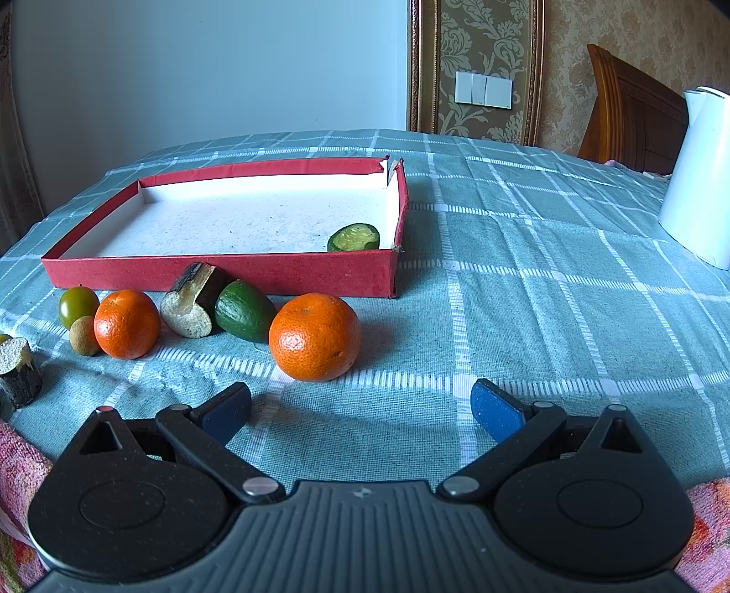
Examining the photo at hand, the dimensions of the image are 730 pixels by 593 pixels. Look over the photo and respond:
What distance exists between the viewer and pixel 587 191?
39.6cm

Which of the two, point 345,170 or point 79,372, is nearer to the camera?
point 79,372

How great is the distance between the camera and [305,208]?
314 mm

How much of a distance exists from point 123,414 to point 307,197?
26.2cm

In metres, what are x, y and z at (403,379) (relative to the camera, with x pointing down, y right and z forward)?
(0.037, 0.021, 0.162)

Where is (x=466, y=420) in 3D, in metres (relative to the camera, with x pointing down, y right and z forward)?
(0.053, 0.048, 0.144)

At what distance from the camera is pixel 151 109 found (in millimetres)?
702

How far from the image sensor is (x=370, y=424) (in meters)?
0.14

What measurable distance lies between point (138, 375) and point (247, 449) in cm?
8.7

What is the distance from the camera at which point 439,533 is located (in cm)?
4.4

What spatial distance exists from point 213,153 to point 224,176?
23.2 centimetres

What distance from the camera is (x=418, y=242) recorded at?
10.43 inches

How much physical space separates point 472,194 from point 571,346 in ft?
0.77

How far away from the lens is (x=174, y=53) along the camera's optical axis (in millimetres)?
622

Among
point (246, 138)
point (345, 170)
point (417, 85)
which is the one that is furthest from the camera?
point (417, 85)

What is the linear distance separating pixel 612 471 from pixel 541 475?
0.02 metres

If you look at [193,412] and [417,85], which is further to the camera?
[417,85]

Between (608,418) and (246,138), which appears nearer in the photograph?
(608,418)

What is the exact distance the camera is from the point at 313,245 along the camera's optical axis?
263 mm

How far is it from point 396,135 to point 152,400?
590 millimetres

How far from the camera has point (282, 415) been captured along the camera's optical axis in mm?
147

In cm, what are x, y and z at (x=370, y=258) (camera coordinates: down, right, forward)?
(-2.5, 0.6, 19.2)

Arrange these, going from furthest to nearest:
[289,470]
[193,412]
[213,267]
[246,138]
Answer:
1. [246,138]
2. [213,267]
3. [289,470]
4. [193,412]
